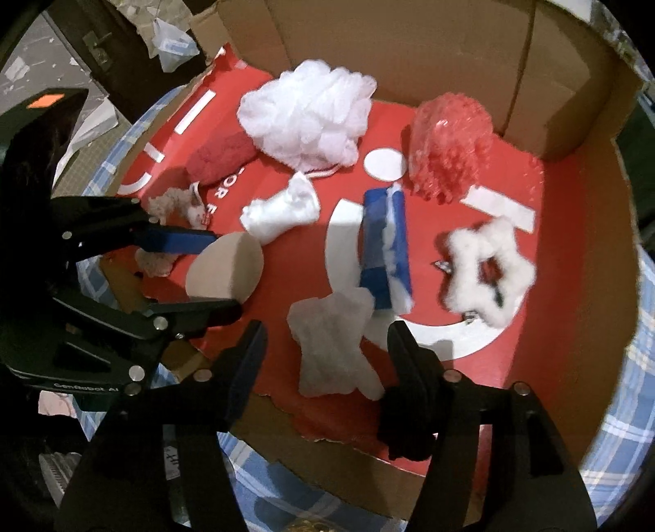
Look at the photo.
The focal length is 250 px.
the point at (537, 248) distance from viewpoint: 13 centimeters
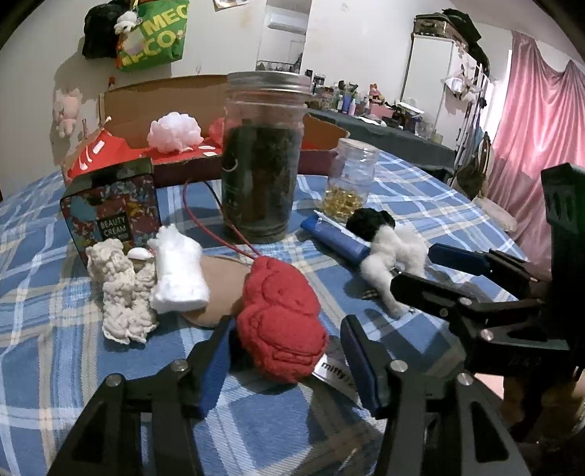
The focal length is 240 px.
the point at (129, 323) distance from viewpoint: 9 centimeters
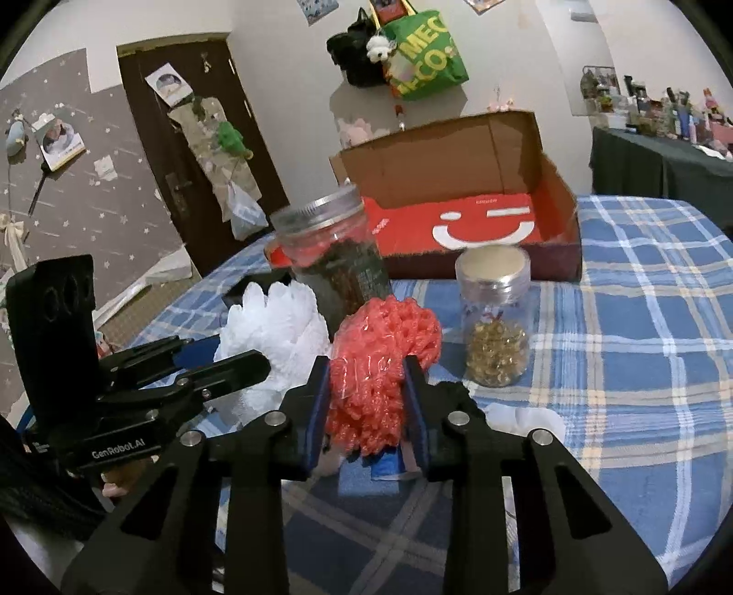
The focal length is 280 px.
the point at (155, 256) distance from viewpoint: 103 centimeters
